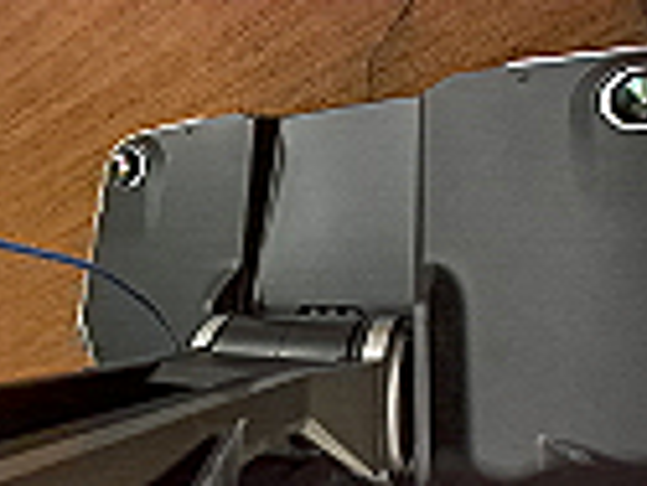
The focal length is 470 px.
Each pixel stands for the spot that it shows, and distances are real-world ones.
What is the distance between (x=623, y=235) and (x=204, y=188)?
40.6cm

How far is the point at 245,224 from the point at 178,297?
0.11m

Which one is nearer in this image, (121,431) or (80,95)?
(121,431)

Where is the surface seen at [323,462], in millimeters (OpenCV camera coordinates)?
(0, 155, 329)

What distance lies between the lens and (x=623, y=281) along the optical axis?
0.37 metres

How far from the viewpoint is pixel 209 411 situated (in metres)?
0.18

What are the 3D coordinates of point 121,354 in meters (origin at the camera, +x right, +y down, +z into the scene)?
(-0.228, 0.126, 0.527)

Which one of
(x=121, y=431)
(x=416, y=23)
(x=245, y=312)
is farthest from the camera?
(x=416, y=23)

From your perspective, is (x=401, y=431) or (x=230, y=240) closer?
(x=401, y=431)

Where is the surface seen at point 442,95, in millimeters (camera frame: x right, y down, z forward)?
(111, -138, 437)

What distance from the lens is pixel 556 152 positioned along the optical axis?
393mm

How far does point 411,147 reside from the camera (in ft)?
1.56

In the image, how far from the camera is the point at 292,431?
0.24 metres

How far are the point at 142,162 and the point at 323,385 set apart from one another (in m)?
0.41

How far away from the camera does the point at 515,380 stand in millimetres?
370

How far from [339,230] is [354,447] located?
9.70 inches

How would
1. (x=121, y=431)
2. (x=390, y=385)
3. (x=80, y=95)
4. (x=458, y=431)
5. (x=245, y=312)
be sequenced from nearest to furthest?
(x=121, y=431) → (x=390, y=385) → (x=458, y=431) → (x=245, y=312) → (x=80, y=95)

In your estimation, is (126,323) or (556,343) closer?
(556,343)

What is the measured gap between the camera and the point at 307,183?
0.52 m

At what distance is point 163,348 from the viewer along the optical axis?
1.661 ft

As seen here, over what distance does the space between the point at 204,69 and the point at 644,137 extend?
73.4 centimetres

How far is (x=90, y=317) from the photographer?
0.56 m

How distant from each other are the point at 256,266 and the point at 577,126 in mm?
329
